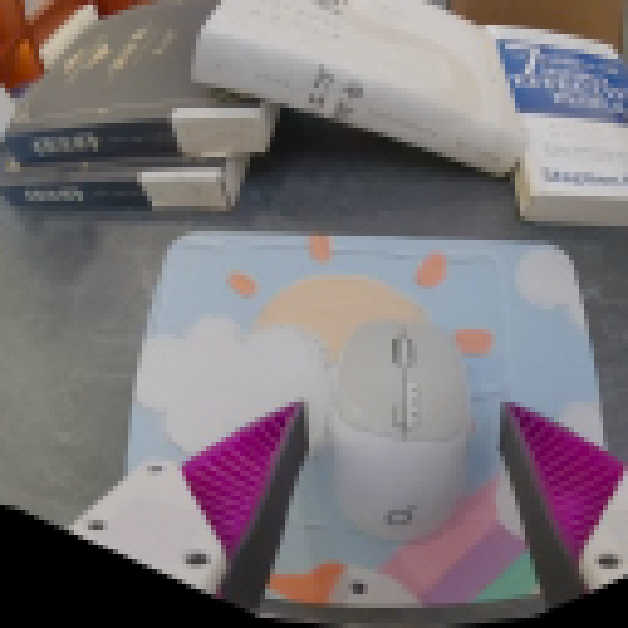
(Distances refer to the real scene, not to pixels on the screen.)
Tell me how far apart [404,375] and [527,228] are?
140 mm

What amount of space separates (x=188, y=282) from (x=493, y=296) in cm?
17.9

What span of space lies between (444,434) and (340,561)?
86 mm

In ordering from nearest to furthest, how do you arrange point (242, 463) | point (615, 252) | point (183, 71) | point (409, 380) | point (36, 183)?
1. point (242, 463)
2. point (409, 380)
3. point (615, 252)
4. point (183, 71)
5. point (36, 183)

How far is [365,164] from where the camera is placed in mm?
278

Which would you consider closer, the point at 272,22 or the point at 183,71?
the point at 272,22

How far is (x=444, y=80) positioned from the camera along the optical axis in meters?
0.230

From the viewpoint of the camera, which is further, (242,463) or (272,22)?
(272,22)

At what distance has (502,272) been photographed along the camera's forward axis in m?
0.232

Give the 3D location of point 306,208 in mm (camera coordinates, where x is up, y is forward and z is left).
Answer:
(66, 267, 6)

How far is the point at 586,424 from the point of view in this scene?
189 mm

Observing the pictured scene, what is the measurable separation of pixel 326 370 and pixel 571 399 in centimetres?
13.1

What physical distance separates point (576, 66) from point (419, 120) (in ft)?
0.606

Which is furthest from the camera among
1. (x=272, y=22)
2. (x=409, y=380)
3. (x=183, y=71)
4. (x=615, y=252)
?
(x=183, y=71)

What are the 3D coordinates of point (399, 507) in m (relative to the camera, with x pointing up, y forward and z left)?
(-0.082, 0.165, -0.032)

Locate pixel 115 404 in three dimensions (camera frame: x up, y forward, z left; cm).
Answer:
(-5.7, 22.9, 11.9)

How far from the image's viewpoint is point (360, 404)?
0.565 feet

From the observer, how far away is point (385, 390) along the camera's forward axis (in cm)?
17.5

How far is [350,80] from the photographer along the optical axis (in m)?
0.210

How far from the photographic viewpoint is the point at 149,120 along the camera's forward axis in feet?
0.773

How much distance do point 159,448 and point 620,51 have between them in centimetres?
105.6

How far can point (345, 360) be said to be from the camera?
0.620 ft

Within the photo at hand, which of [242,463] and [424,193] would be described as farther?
[424,193]
